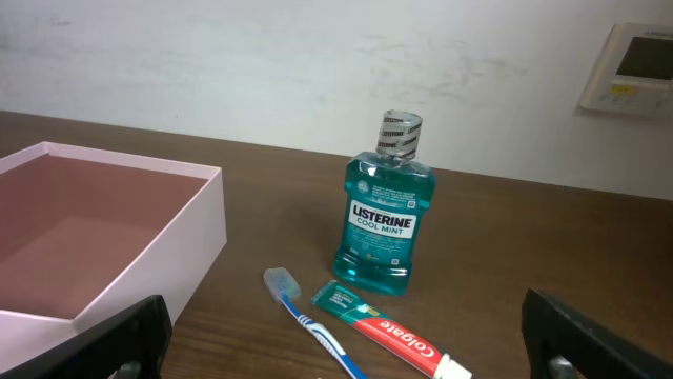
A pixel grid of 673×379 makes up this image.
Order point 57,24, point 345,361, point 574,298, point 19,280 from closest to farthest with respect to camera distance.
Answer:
point 345,361, point 19,280, point 574,298, point 57,24

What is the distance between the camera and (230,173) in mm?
531

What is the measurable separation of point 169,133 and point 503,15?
1.980 feet

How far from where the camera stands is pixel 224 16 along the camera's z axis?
544 millimetres

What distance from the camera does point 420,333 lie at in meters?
0.301

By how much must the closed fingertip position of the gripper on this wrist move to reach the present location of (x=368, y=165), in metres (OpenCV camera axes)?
(0.029, -0.053, 0.189)

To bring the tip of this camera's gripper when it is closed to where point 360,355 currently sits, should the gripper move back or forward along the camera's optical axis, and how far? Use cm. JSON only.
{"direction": "back", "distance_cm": 3.2}

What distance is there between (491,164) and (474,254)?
0.860 ft

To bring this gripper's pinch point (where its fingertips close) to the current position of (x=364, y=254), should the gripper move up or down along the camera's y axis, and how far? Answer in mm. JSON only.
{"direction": "down", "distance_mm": 27}

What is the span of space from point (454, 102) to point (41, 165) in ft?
1.837

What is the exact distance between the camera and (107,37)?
22.77 inches

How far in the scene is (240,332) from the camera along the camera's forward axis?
0.933 feet

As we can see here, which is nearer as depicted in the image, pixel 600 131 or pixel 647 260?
pixel 647 260

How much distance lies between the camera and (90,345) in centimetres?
6.6

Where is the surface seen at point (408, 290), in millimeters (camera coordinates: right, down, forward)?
(76, 104, 347)

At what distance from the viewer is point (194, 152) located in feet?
1.917

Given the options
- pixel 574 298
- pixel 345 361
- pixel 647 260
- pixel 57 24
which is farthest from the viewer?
pixel 57 24

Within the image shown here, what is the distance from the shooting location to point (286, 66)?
1.872ft

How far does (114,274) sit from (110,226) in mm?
83

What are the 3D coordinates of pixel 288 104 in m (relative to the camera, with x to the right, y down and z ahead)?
(-0.079, -0.147, 0.600)

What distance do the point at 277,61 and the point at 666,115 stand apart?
2.078ft

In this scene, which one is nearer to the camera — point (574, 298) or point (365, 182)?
point (365, 182)

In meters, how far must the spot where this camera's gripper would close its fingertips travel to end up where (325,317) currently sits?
0.224

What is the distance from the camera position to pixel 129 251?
0.356 m

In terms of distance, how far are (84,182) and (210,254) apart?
0.161 meters

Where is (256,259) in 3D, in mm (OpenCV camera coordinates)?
(-83, 76, 364)

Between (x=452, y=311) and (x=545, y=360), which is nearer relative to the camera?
(x=545, y=360)
